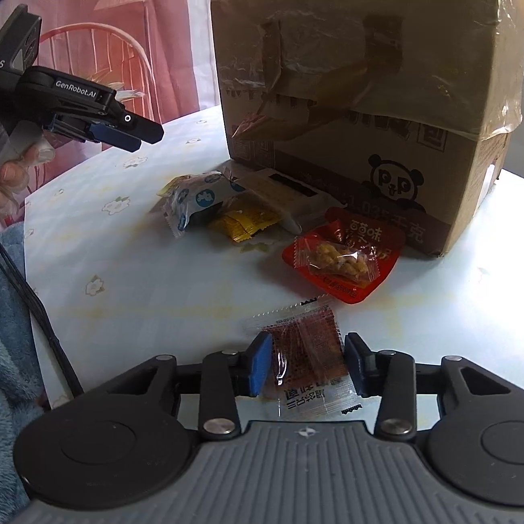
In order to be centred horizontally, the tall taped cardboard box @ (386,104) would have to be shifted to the left.
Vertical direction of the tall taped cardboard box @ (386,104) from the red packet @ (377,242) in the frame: up
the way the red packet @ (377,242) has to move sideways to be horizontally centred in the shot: left.
